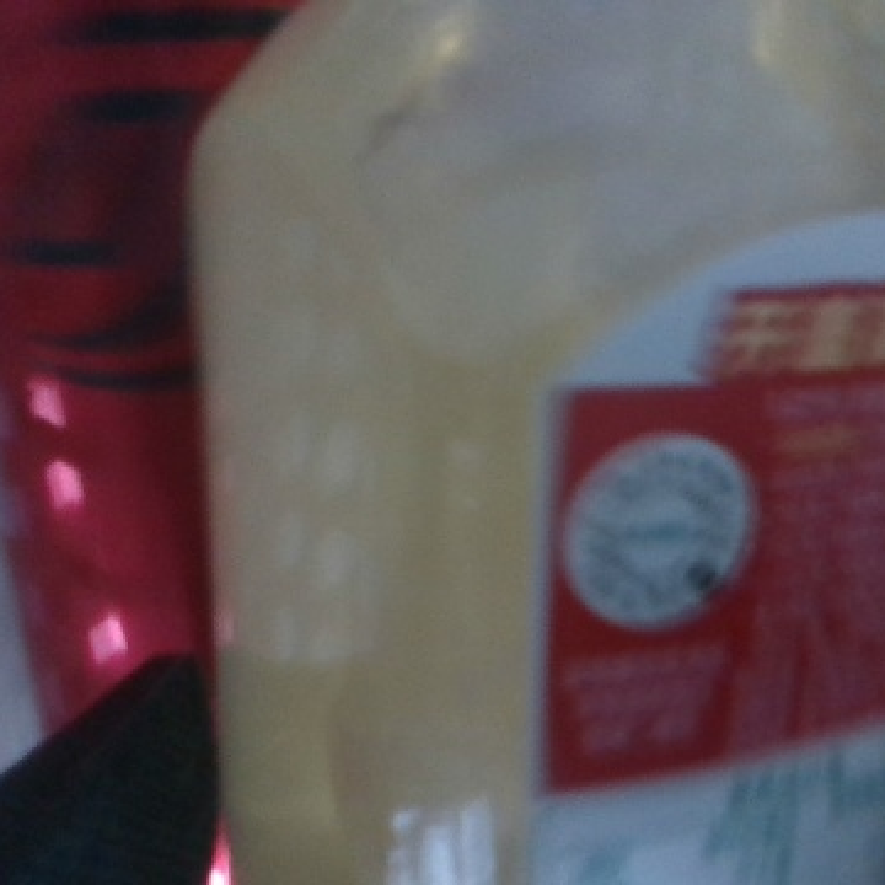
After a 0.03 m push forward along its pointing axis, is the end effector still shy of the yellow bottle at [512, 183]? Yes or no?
Yes
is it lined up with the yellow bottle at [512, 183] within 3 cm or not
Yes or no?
No
